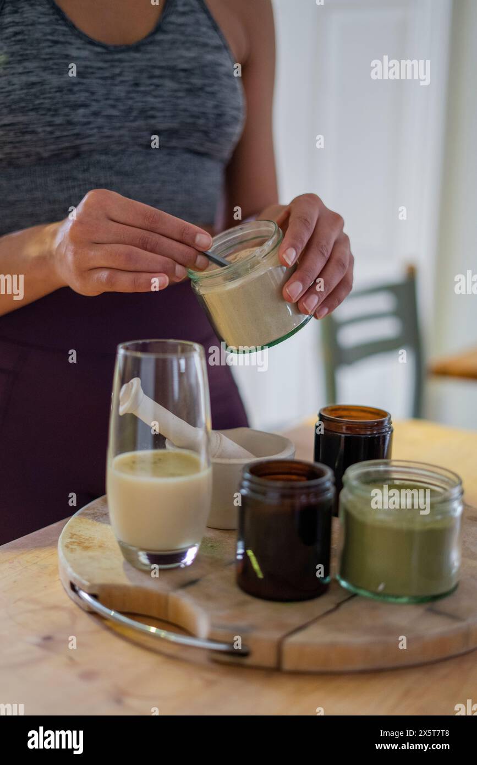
[INFO] the white ceramic pestle range from camera: 75.2 centimeters.
[INFO] the green powder jar at 400,530 camera range: 71.2 centimeters.
[INFO] depth reading for the metal handle on board at 157,629: 71.1 centimeters.
